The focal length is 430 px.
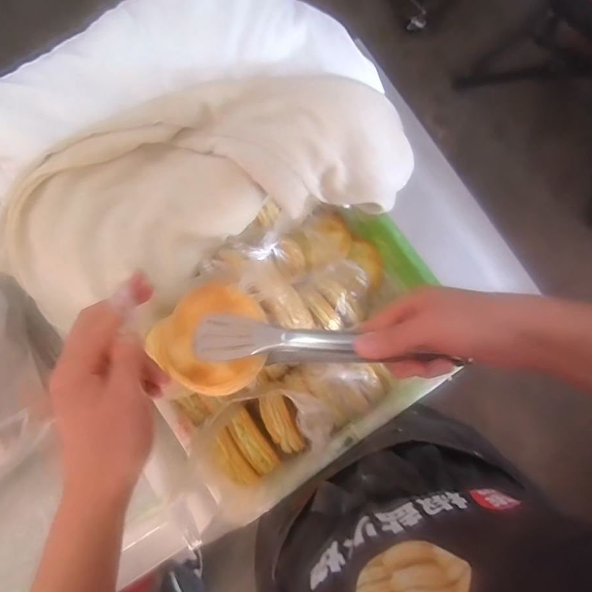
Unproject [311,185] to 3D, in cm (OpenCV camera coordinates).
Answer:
(2.2, -15.5, 59.1)

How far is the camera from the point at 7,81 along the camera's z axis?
51.1 centimetres

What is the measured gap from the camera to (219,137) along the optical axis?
522mm

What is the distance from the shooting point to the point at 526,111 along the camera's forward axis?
5.327 feet

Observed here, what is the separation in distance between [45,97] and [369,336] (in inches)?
19.45

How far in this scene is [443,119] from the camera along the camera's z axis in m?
1.699

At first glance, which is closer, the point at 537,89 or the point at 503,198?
the point at 537,89

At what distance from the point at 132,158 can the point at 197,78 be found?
14.6cm

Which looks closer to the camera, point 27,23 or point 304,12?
point 304,12

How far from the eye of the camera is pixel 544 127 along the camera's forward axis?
155.7cm

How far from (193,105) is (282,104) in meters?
0.110

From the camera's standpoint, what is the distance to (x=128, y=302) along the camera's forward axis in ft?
1.093

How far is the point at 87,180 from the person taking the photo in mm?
504

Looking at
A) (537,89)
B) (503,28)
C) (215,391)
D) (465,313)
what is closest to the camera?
(465,313)

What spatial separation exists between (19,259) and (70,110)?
201 mm

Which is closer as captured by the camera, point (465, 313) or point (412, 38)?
point (465, 313)

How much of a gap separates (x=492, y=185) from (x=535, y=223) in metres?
0.227

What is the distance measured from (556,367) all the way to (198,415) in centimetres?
45.5

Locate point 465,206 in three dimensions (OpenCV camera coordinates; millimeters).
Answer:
(295, -157, 743)

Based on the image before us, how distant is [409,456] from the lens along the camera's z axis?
0.476 m

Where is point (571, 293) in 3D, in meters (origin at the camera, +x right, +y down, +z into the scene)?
(1.178, -0.013, 1.836)

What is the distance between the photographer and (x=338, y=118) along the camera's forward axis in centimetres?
56.0

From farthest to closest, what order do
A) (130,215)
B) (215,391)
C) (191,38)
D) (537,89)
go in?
(537,89), (191,38), (130,215), (215,391)
